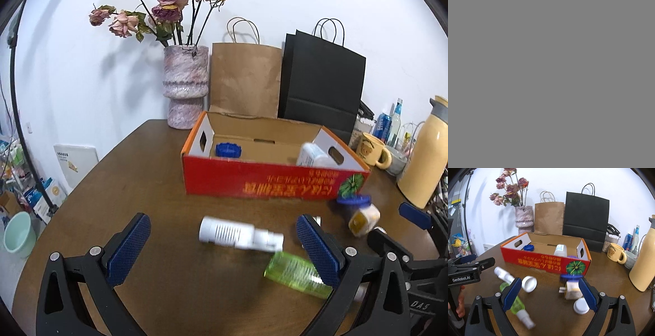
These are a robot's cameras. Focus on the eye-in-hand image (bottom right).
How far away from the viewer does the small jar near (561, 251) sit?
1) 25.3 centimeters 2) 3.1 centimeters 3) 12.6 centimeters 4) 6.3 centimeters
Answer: 1) 25.3 centimeters
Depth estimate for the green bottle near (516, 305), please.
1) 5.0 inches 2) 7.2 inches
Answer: 1) 5.0 inches
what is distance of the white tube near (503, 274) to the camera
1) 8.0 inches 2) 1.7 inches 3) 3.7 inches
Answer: 1) 8.0 inches
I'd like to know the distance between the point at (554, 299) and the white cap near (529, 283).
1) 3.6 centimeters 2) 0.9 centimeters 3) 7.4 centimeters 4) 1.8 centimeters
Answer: 3) 7.4 centimeters
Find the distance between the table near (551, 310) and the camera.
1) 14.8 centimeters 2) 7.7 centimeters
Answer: 1) 14.8 centimeters
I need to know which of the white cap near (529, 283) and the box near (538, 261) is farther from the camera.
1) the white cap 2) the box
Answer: 2) the box
